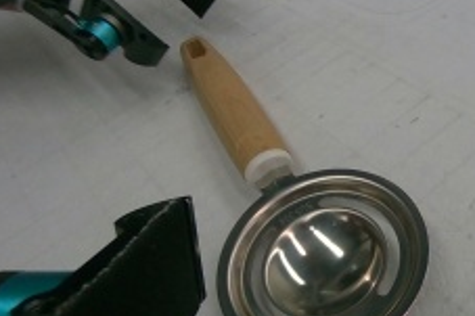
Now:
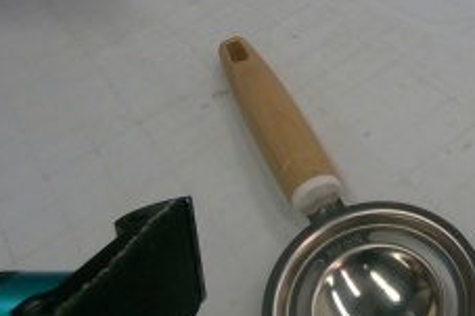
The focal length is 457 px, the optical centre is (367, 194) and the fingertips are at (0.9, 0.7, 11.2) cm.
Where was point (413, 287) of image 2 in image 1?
[356, 242]
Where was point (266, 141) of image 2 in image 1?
[222, 124]
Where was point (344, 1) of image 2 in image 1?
[301, 0]
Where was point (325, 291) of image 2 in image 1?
[276, 255]
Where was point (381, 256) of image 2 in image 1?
[329, 218]
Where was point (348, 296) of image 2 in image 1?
[294, 255]
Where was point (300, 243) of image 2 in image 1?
[253, 214]
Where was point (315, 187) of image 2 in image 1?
[265, 161]
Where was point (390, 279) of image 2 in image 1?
[335, 237]
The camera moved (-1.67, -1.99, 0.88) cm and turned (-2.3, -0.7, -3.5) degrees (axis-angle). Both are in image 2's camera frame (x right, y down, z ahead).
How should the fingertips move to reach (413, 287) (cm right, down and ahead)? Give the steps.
Same point in image 1: (356, 242)
Lens distortion: small
Without the rotation = (356, 242) rotated by (2.3, 0.7, 3.5) degrees = (359, 223)
Shift in y = 223 − 287 = -64 px
Pixels from centre = 223 − 194 = 29 px
Depth = (focal length × move down − pixels from centre × move ahead) / shift = (457 × (-1.99) − 29 × 0.88) / (-64) = (-909.43 − 25.52) / (-64) = -934.95 / (-64) = 14.6 cm
Right of the camera = (x − centre x) × depth / focal length = (413 − 367) × 14.6 / 457 = 1.5 cm
Down from the camera = (y − centre y) × depth / focal length = (287 − 194) × 14.6 / 457 = 3.0 cm
Offset = (right, down, depth) − fingertips = (1.5, 3.0, 14.6) − (0.9, 0.7, 11.2) = (0.6, 2.3, 3.4) cm
Between the fingers? no
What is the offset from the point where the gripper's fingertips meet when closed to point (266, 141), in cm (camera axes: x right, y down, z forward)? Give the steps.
Same point in image 1: (222, 124)
Lens distortion: small
Without the rotation = (222, 124) rotated by (2.3, 0.7, 3.5) degrees = (232, 97)
Shift in y = 97 − 141 = -44 px
Pixels from centre = 97 − 194 = -97 px
Depth = (focal length × move down − pixels from centre × move ahead) / shift = (457 × (-1.99) − (-97) × 0.88) / (-44) = (-909.43 − (-85.36)) / (-44) = -824.07 / (-44) = 18.7 cm
Right of the camera = (x − centre x) × depth / focal length = (266 − 367) × 18.7 / 457 = -4.1 cm
Down from the camera = (y − centre y) × depth / focal length = (141 − 194) × 18.7 / 457 = -2.2 cm
Offset = (right, down, depth) − fingertips = (-4.1, -2.2, 18.7) − (0.9, 0.7, 11.2) = (-5.0, -2.9, 7.5) cm
Between the fingers? no
